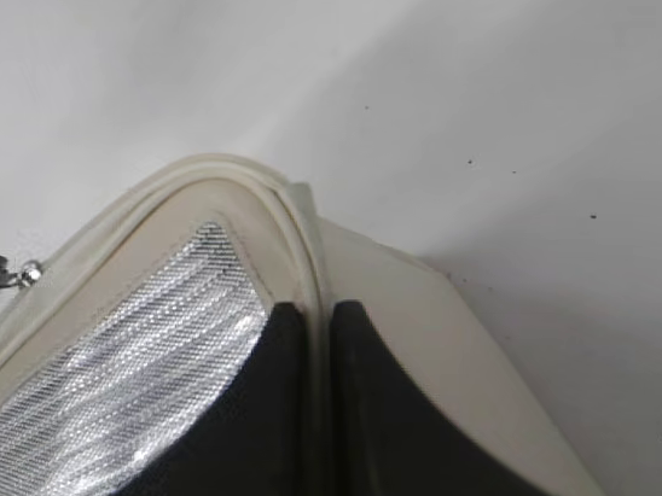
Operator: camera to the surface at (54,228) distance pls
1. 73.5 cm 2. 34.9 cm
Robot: 2
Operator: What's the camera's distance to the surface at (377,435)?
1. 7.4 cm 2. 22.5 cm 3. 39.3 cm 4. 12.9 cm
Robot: 1
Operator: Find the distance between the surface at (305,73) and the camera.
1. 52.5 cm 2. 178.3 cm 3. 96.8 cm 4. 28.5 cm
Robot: 4
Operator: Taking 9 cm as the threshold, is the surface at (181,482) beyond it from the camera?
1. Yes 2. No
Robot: 2
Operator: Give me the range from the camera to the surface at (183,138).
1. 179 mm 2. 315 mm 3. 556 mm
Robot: 2
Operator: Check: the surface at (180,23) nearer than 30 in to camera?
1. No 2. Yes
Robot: 2
